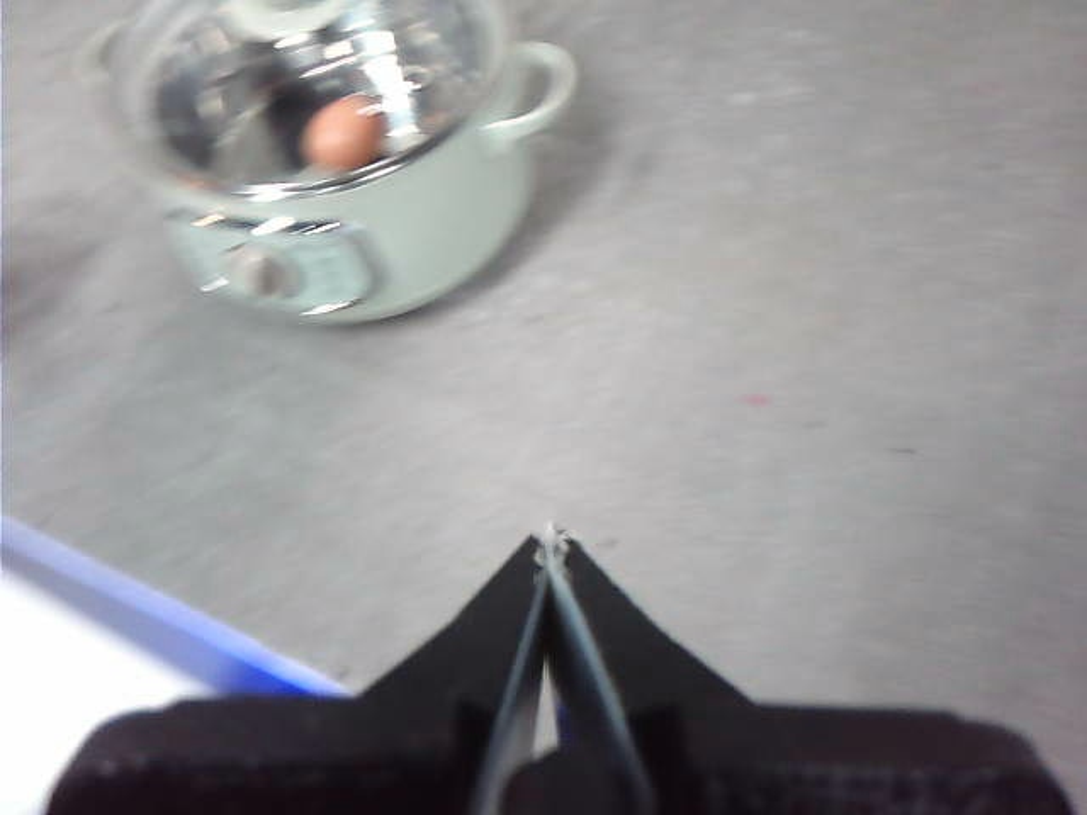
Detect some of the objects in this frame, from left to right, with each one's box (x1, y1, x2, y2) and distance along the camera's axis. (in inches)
1. light green electric pot: [88, 0, 576, 323], 19.3 in
2. brown egg: [301, 93, 386, 171], 19.1 in

